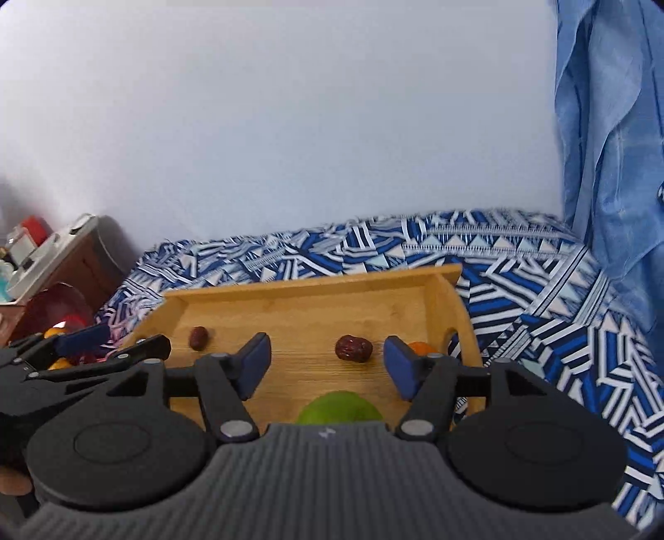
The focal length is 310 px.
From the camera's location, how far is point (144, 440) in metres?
0.05

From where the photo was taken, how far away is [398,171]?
0.46 m

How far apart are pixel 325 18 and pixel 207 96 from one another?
0.22m

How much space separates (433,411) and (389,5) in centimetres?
45.7

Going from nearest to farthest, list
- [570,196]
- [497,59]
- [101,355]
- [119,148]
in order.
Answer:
1. [497,59]
2. [101,355]
3. [570,196]
4. [119,148]

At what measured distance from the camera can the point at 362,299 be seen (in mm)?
319

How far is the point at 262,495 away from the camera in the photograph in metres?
0.04

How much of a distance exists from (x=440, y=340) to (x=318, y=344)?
11.3 centimetres

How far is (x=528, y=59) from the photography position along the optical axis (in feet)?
1.01

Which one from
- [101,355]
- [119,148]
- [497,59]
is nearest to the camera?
[497,59]

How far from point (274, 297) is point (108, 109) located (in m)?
0.51

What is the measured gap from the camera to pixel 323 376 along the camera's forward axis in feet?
0.84

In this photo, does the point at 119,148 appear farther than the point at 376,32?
Yes

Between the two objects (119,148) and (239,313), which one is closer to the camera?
(239,313)

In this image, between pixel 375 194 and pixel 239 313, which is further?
pixel 375 194

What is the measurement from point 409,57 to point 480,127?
0.15m

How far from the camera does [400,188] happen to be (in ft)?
1.58

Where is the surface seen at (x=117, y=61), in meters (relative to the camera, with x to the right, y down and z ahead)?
(-0.382, -0.368, 0.365)

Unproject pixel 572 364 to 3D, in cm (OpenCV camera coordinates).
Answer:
(22.2, 8.9, 20.6)

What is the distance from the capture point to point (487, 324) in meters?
0.27

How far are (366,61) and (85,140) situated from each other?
589 millimetres

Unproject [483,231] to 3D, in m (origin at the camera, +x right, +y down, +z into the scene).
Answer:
(0.216, -0.048, 0.395)

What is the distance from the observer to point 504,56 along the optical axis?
0.32 metres
